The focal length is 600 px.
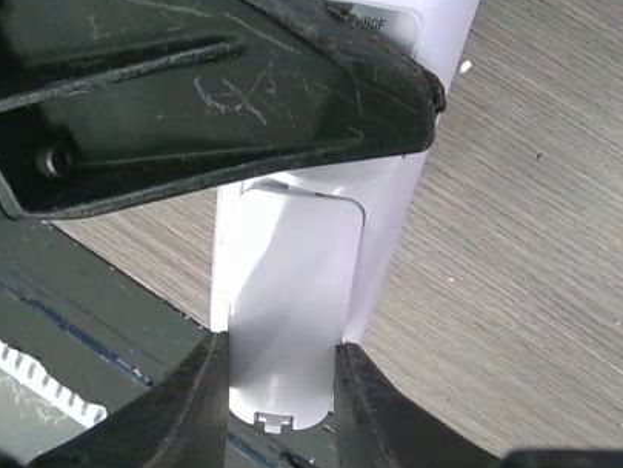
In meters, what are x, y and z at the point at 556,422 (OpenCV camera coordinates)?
(0.122, 0.094, 0.297)

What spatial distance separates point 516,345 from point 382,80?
22.3 centimetres

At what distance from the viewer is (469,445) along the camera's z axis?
79mm

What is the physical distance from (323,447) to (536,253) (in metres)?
0.165

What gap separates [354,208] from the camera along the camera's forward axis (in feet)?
0.404

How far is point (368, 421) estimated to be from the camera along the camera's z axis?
0.090m

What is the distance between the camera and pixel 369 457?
2.94 inches

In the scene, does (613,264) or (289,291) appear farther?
(613,264)

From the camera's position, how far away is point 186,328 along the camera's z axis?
13.52 inches

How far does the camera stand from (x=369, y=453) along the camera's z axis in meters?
0.077

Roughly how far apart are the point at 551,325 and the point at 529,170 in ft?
0.246

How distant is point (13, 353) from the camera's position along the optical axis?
1.282ft

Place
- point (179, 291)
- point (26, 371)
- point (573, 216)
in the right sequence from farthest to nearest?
point (26, 371) → point (179, 291) → point (573, 216)

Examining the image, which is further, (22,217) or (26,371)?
(26,371)

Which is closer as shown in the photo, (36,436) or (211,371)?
(211,371)

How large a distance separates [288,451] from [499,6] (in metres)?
0.260

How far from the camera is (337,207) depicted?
0.123 metres

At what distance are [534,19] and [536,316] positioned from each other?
13.0cm

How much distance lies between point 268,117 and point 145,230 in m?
0.237

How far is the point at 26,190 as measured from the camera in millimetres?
112

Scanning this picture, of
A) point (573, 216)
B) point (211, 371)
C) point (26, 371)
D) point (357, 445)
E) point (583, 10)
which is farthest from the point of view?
point (26, 371)

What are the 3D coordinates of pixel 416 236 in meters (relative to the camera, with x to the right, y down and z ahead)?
(0.049, 0.001, 0.286)

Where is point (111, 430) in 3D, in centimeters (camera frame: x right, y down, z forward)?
(-2.8, 2.8, 8.3)
